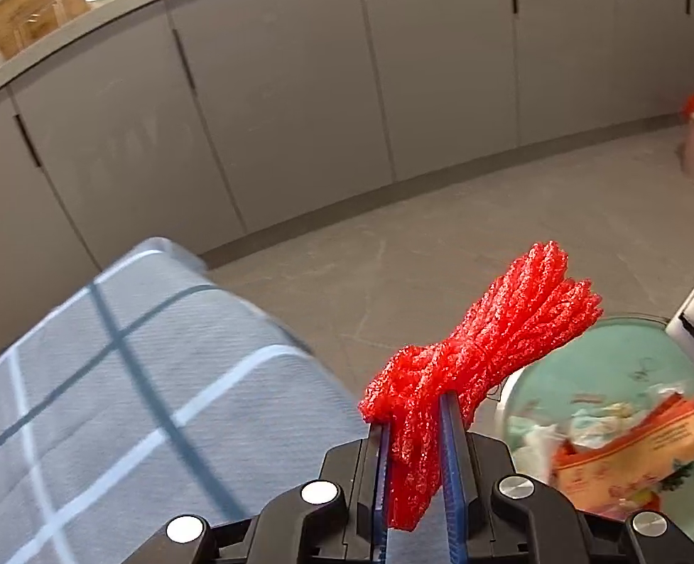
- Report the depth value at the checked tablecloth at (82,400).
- approx. 26.1 cm
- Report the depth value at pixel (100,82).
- approx. 81.3 cm
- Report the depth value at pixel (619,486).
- approx. 28.9 cm
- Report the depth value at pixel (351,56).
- approx. 95.3 cm
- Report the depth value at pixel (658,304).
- approx. 78.5 cm
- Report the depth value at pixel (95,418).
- approx. 24.6 cm
